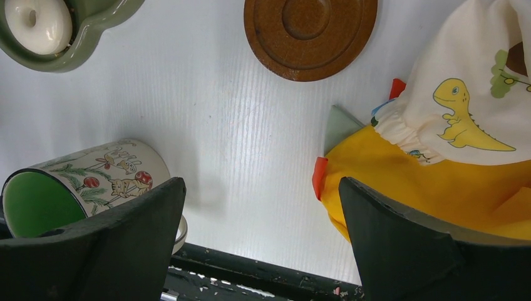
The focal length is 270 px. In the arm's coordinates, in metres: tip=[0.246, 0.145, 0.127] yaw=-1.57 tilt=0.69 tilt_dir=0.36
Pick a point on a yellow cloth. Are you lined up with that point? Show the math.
Yellow cloth: pixel (474, 195)
Spot straight below the gripper: (297, 139)
Offset right in the picture ≈ 0.149 m
Offset up in the picture ≈ -0.035 m
Picture right, in the arm's axes = (cos(yaw), sin(yaw)) = (cos(-1.57), sin(-1.57)) = (0.001, -1.000)
Picture up, in the arm's axes = (-sin(yaw), cos(yaw)) = (1.000, 0.001)
Move = offset right × picture right + offset up × picture up = 0.149 × (0.001, -1.000) + (-0.035) × (1.000, 0.001) = (-0.035, -0.149) m
New position = tip + move = (0.246, 0.145) + (-0.035, -0.149) = (0.211, -0.004) m
Length of the move = √((-0.035)² + (-0.149)²) = 0.153 m
Lined up (within 0.02 m)? 0.153 ≥ 0.02, so no
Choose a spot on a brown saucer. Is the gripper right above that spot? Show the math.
Brown saucer: pixel (309, 34)
Spot straight below the gripper: (297, 139)
Offset right in the picture ≈ 0.009 m
Offset up in the picture ≈ 0.093 m
Picture right, in the arm's axes = (cos(yaw), sin(yaw)) = (cos(-1.57), sin(-1.57)) = (0.001, -1.000)
Picture up, in the arm's axes = (-sin(yaw), cos(yaw)) = (1.000, 0.001)
Move = offset right × picture right + offset up × picture up = 0.009 × (0.001, -1.000) + 0.093 × (1.000, 0.001) = (0.093, -0.009) m
New position = tip + move = (0.246, 0.145) + (0.093, -0.009) = (0.339, 0.136) m
Length of the move = √(0.093² + (-0.009)²) = 0.093 m
Lined up (within 0.02 m)? 0.093 ≥ 0.02, so no
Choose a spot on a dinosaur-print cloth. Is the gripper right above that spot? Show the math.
Dinosaur-print cloth: pixel (456, 119)
Spot straight below the gripper: (297, 139)
Offset right in the picture ≈ 0.105 m
Offset up in the picture ≈ 0.033 m
Picture right, in the arm's axes = (cos(yaw), sin(yaw)) = (cos(-1.57), sin(-1.57)) = (0.001, -1.000)
Picture up, in the arm's axes = (-sin(yaw), cos(yaw)) = (1.000, 0.001)
Move = offset right × picture right + offset up × picture up = 0.105 × (0.001, -1.000) + 0.033 × (1.000, 0.001) = (0.033, -0.105) m
New position = tip + move = (0.246, 0.145) + (0.033, -0.105) = (0.279, 0.040) m
Length of the move = √(0.033² + (-0.105)²) = 0.110 m
Lined up (within 0.02 m)? 0.110 ≥ 0.02, so no
